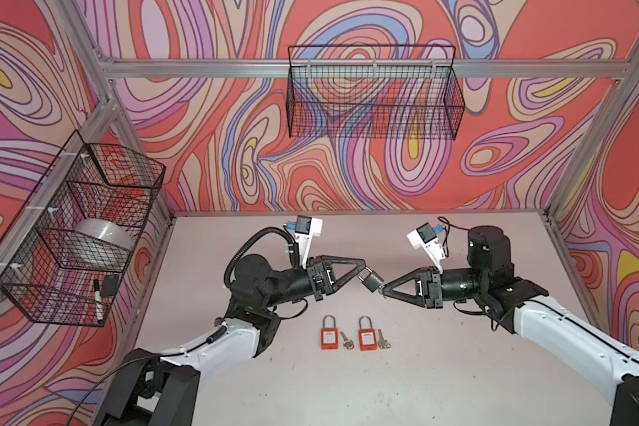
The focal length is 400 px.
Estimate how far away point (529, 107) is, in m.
1.038
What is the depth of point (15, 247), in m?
0.653
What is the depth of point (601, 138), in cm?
106.3
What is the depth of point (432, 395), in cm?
88.0
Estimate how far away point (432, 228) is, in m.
0.723
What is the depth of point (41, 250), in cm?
70.6
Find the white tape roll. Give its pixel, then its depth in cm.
(107, 233), 74.8 cm
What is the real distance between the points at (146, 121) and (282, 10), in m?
0.449
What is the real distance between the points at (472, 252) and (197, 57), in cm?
74.5
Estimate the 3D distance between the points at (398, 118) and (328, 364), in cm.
64.6
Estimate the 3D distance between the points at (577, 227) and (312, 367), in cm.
86.4
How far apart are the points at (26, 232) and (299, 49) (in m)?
0.656
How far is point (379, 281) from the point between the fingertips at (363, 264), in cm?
4.4
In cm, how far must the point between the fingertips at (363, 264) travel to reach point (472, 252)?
19.0
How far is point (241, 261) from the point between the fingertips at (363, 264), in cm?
21.8
